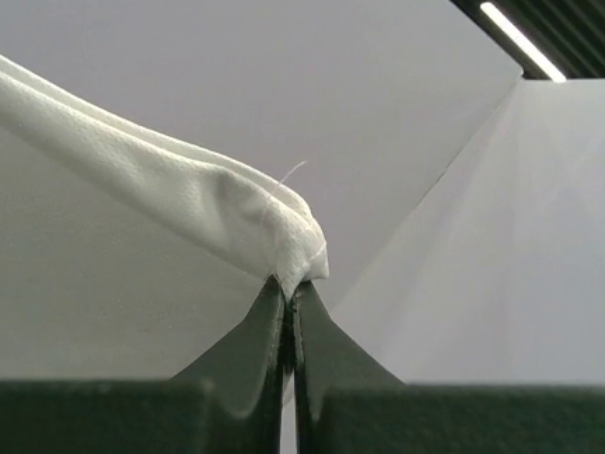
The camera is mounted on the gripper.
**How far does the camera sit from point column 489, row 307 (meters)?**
0.583

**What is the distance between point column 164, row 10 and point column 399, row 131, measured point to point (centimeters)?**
36.4

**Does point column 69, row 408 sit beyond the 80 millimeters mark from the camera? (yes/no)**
no

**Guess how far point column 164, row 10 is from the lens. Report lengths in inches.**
28.0

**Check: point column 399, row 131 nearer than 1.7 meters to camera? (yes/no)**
yes

